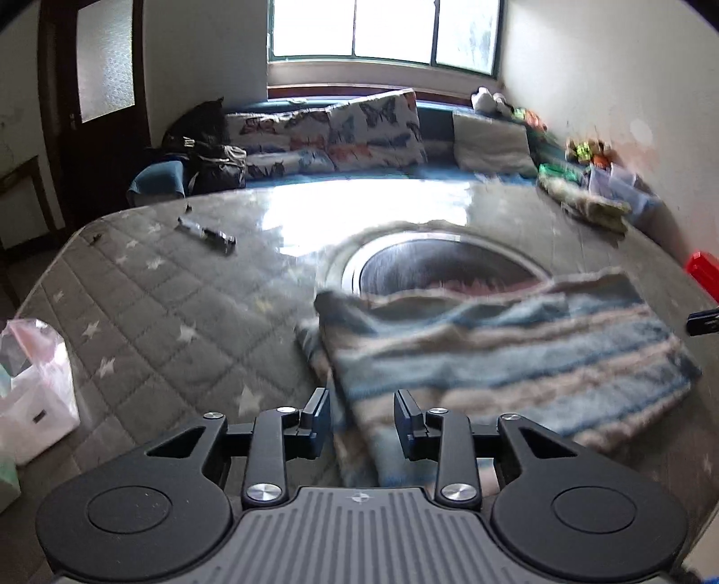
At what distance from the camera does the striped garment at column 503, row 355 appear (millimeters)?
276 millimeters.

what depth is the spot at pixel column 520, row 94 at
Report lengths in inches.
86.9 inches.

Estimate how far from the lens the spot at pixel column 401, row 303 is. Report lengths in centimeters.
30.8 centimeters.

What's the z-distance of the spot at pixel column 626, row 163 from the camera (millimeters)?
1458 millimeters.

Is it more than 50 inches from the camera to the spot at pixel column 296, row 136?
Yes.

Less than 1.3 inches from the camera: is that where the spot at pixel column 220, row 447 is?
No.

